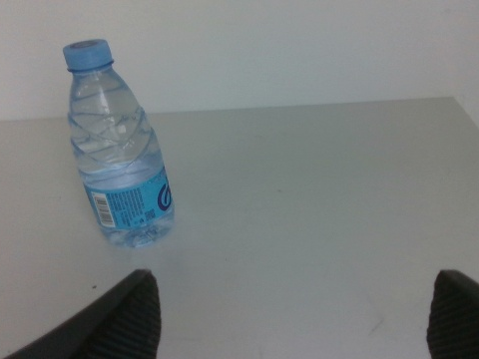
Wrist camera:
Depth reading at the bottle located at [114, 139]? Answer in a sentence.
The camera is separated from the bottle located at [114, 139] by 0.338 m.

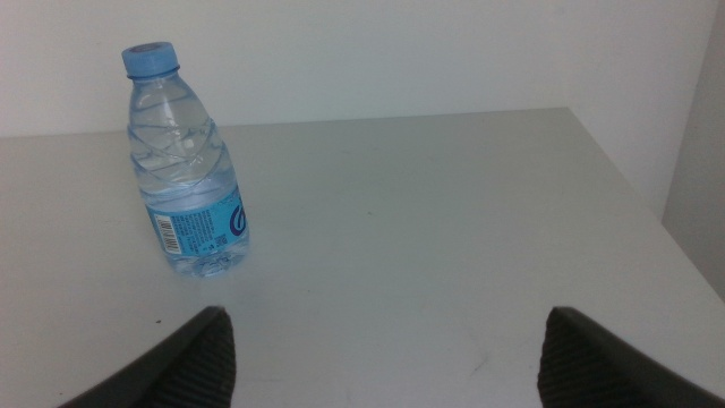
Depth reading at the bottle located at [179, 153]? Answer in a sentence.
The camera is separated from the bottle located at [179, 153] by 0.336 m.

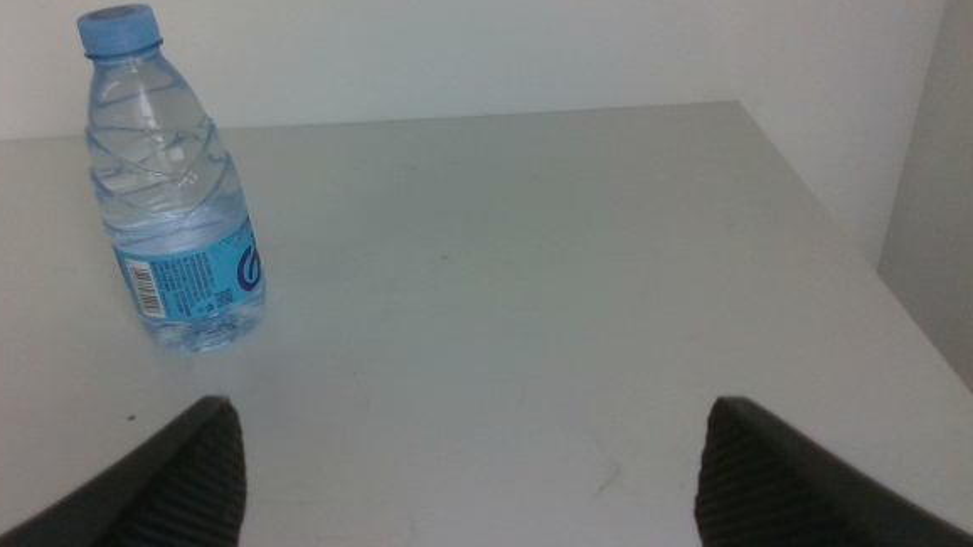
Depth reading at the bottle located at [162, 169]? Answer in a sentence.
The camera is separated from the bottle located at [162, 169] by 0.337 m.

